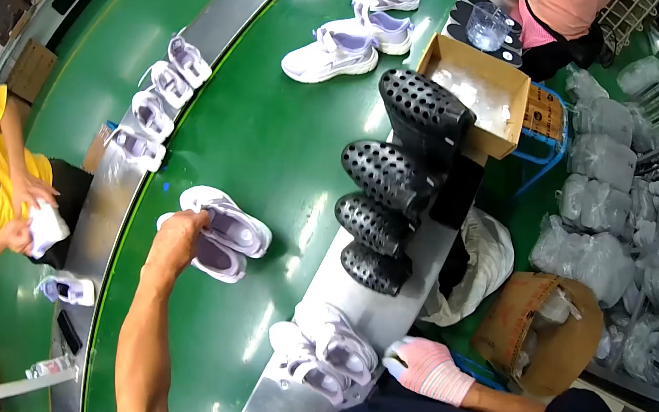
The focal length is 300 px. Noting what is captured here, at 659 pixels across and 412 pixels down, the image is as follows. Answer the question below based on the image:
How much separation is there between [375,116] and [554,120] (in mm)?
643

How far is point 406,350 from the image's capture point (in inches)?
16.32

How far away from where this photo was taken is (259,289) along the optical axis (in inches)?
28.03

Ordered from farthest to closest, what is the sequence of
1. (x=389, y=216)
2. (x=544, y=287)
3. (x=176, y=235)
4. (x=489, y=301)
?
(x=489, y=301) → (x=544, y=287) → (x=389, y=216) → (x=176, y=235)

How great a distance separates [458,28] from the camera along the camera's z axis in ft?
2.04

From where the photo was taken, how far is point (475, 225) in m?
1.11

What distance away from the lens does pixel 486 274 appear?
105.7cm

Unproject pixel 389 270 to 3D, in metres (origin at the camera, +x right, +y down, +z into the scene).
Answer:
(0.103, 0.113, 0.500)

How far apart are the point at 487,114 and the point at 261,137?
1.874 feet

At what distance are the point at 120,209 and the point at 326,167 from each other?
2.083 ft

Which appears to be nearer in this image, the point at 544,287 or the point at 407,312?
the point at 407,312

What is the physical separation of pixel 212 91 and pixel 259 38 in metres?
0.23

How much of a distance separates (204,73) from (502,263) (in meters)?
1.34

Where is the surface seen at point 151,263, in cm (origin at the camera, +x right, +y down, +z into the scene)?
(-25.9, 8.2, 36.8)

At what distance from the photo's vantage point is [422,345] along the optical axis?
0.41 metres

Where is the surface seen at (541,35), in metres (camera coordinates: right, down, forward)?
(0.646, -0.531, 0.620)

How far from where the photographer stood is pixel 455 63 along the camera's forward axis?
654 millimetres

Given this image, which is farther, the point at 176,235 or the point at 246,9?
the point at 246,9

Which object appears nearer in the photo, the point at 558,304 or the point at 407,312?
the point at 407,312

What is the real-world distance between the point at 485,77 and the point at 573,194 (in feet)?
2.91

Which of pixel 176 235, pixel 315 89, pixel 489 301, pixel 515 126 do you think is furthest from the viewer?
pixel 489 301

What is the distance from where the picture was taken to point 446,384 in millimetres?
350

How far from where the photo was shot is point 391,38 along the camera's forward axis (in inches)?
26.87
